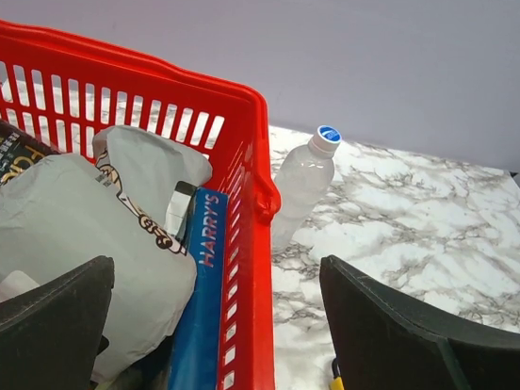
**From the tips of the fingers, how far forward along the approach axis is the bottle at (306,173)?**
233 millimeters.

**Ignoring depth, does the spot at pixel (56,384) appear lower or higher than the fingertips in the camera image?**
Lower.

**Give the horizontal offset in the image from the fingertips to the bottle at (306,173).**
Right: 95 millimeters.

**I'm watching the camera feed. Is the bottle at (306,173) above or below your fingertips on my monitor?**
Above.

